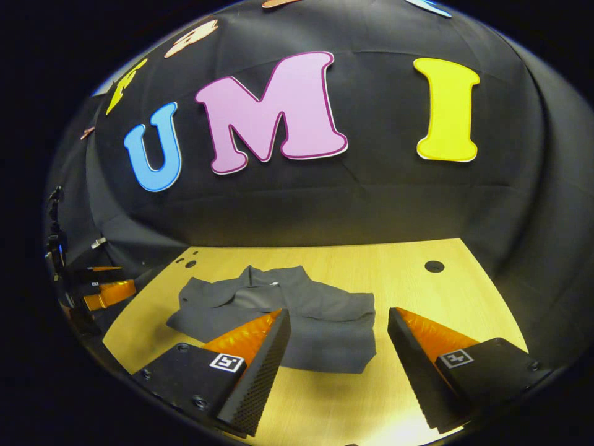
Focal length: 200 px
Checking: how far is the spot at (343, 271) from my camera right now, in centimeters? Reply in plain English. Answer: Depth: 48.8 centimeters.
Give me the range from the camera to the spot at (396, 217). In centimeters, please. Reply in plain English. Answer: Maybe 47.9 centimeters.
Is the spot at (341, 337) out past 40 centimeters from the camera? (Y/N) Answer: N
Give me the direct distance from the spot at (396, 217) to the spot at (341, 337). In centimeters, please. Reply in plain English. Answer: roughly 36.7 centimeters
